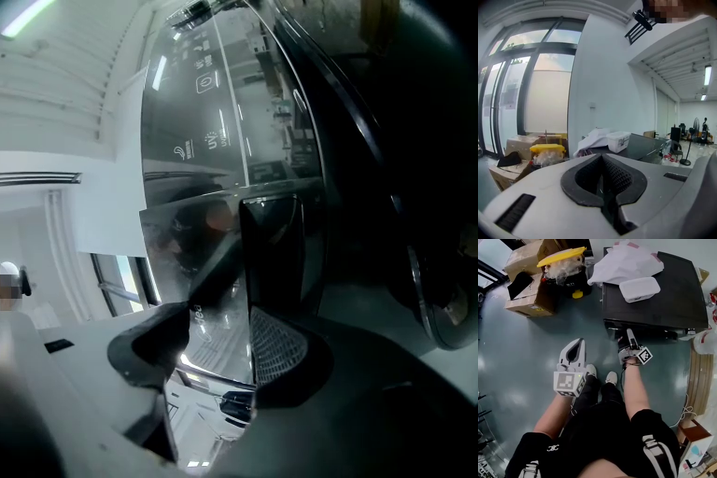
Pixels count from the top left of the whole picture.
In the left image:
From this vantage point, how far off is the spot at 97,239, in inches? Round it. I'd estimate 61 in.
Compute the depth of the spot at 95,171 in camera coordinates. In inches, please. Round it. Its depth is about 46 in.
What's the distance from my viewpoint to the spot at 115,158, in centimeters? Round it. I'd estimate 116 cm.
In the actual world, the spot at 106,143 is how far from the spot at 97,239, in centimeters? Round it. Best guess: 141 cm.
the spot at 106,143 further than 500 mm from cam Yes
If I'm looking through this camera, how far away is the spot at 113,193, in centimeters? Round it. Roughly 126 cm from the viewpoint.
